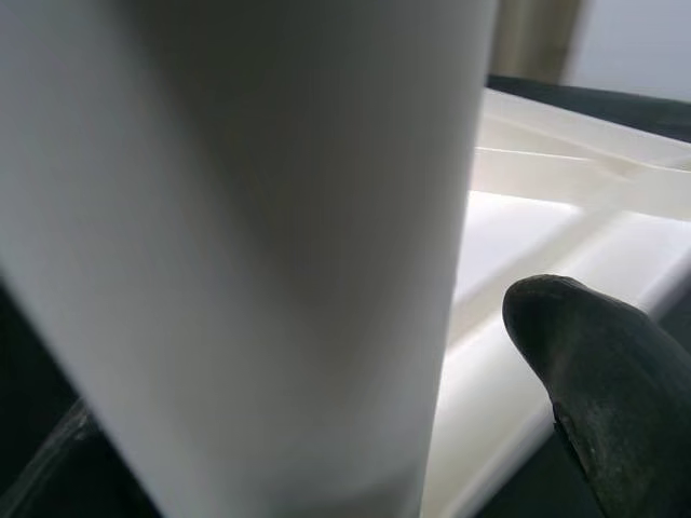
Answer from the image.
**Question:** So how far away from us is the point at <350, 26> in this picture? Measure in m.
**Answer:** About 0.053 metres.

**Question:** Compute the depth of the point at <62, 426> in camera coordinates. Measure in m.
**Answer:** About 0.063 metres.

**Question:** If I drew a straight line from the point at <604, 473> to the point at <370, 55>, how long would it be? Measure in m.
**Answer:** About 0.071 metres.

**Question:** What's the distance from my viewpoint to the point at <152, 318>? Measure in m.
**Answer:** About 0.060 metres.

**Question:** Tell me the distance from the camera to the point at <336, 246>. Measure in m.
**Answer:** About 0.061 metres.

